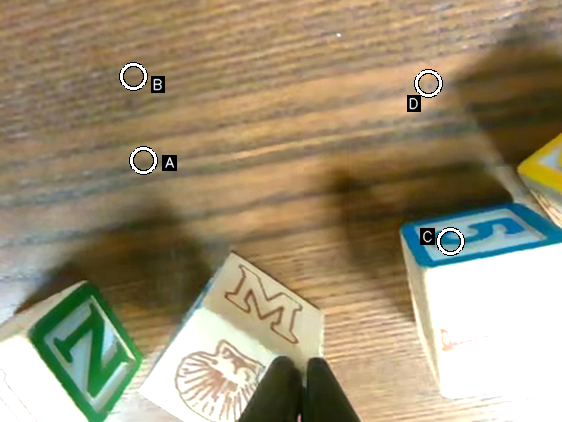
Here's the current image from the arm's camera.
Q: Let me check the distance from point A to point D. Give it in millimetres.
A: around 73 millimeters
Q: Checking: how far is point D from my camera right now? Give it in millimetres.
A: around 107 millimeters
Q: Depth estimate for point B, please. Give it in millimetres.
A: around 113 millimeters
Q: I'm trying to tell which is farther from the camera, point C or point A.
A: point A
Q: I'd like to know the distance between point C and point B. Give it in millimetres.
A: around 85 millimeters
